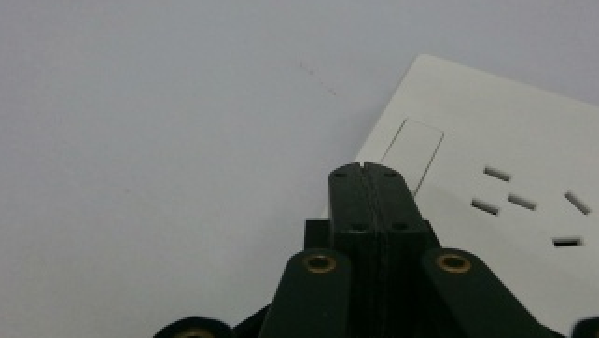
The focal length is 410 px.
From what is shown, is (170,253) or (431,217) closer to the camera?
(431,217)

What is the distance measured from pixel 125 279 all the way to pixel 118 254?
0.033 ft

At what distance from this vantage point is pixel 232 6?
22.1cm

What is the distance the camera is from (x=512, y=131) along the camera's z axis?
127mm

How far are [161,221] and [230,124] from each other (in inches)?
1.94

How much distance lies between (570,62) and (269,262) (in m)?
0.158

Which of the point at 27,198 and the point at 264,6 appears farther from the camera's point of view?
the point at 264,6

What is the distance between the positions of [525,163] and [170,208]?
12.3cm

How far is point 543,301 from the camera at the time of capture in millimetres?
98

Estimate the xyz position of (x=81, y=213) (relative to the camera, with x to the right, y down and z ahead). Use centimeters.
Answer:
(-8.2, 1.7, 15.7)

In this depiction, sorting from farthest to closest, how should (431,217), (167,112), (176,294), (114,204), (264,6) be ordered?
(264,6)
(167,112)
(114,204)
(176,294)
(431,217)

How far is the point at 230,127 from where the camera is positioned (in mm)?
173

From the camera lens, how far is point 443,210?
0.376 feet

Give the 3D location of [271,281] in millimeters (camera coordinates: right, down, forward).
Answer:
(-9, 37, 134)

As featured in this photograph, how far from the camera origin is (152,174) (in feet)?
0.538

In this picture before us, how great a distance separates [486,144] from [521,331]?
8.5 centimetres

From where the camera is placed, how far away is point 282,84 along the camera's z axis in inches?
7.24

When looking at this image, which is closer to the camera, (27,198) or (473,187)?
(473,187)

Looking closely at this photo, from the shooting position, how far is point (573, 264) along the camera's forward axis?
0.335 feet

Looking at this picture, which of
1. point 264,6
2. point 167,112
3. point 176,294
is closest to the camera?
point 176,294

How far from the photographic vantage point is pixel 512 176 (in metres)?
0.118

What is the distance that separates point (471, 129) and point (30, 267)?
0.158 metres

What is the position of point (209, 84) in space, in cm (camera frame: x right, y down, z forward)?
(-4.1, -3.8, 18.9)
